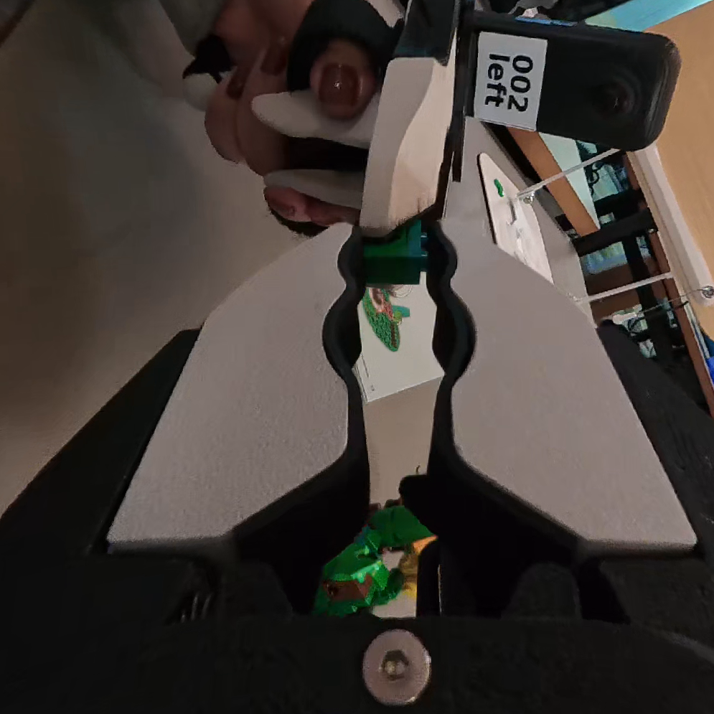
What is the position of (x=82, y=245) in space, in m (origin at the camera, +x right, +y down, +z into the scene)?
(-0.095, -0.042, 0.207)

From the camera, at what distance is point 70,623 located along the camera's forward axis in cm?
6.4

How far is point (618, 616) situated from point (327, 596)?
0.623 feet

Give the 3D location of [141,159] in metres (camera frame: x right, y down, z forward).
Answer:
(-0.088, -0.085, 0.237)

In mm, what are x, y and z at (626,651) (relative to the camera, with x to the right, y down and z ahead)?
(24, 25, 54)

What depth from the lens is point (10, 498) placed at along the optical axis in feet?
0.571

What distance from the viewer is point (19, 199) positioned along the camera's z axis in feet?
0.633

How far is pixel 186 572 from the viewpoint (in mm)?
67

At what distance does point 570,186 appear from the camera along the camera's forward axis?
78.0cm

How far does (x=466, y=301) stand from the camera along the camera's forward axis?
99mm

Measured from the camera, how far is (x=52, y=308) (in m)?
0.194

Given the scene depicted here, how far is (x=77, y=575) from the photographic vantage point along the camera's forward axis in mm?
68

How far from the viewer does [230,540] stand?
69mm
